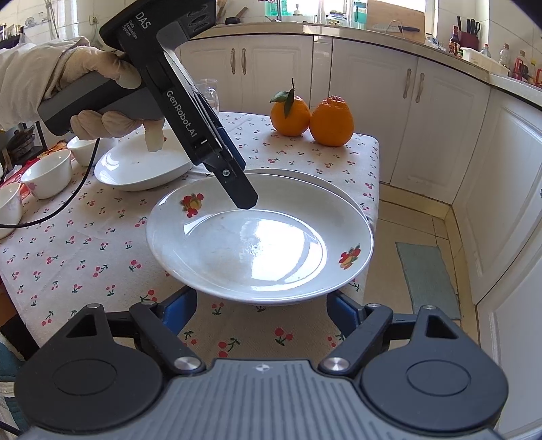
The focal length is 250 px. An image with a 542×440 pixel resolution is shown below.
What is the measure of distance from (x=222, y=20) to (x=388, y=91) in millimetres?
1232

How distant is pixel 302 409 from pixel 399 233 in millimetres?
1201

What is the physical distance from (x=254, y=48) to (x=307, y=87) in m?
0.330

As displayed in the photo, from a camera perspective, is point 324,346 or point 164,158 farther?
point 164,158

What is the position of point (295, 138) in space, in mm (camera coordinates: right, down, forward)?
(63, -179, 453)

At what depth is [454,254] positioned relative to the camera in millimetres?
920

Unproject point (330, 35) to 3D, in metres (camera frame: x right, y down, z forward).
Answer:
(0.287, -0.832, 0.797)

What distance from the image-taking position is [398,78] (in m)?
0.822

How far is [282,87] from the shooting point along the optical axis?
3.530 feet

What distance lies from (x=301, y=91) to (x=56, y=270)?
3.878 ft

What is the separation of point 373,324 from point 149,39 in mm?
205

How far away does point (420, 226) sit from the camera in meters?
1.091

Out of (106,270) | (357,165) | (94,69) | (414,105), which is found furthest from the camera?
(414,105)

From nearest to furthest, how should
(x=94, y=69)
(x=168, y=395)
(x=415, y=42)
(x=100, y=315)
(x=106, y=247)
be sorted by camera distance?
(x=168, y=395), (x=100, y=315), (x=94, y=69), (x=106, y=247), (x=415, y=42)

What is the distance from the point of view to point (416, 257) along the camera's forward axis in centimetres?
94.5

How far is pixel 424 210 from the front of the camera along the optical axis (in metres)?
1.160

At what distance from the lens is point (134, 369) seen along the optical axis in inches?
1.98

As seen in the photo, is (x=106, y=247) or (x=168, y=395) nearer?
(x=168, y=395)

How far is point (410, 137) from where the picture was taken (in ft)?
3.184

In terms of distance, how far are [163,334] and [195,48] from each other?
1.470m

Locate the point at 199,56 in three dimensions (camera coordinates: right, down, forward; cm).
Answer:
(-34.2, -95.5, 109.7)

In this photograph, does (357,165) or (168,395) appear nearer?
(168,395)

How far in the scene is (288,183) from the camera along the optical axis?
0.208 metres
